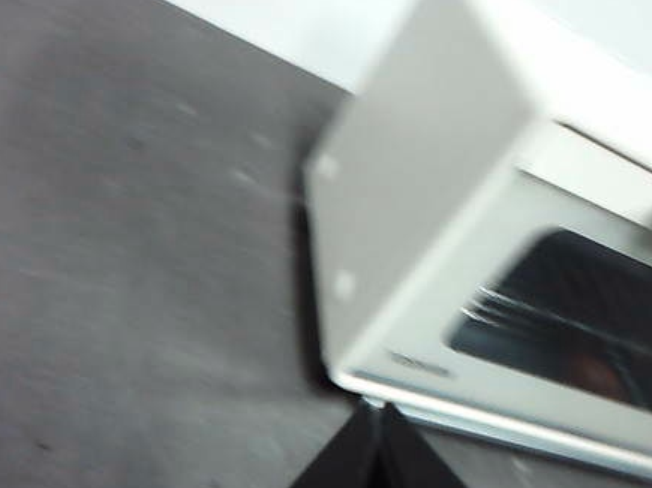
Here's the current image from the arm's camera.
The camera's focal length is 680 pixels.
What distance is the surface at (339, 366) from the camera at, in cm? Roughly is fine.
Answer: The camera is 34 centimeters from the surface at (339, 366).
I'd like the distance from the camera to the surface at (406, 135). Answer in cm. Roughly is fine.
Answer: That's 36 centimeters.
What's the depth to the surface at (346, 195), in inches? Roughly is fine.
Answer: 16 inches or so.
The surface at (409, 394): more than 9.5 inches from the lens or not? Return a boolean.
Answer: True
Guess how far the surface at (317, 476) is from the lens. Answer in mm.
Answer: Roughly 93 millimeters from the viewpoint.
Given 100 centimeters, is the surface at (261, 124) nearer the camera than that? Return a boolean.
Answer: True
